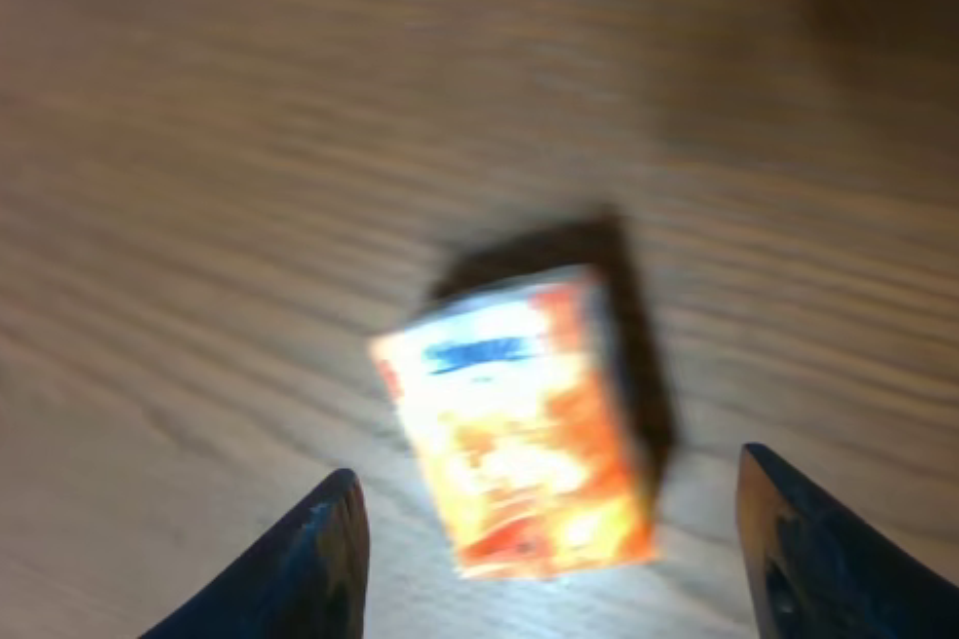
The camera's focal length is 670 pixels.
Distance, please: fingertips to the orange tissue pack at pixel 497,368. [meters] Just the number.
0.061
